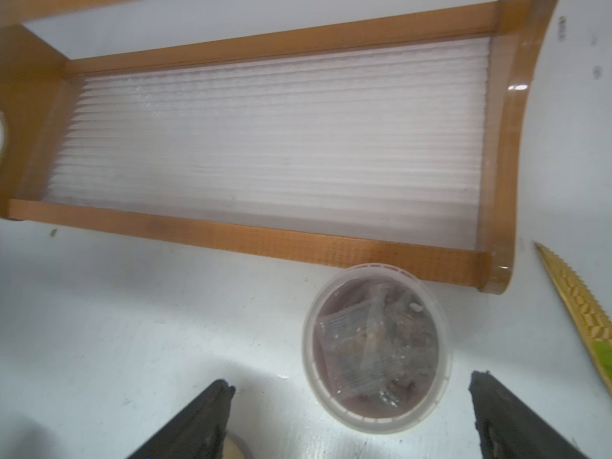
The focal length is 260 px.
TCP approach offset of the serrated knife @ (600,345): 5 centimeters
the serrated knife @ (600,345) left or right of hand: Right
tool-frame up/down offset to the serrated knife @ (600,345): Down 3 centimeters
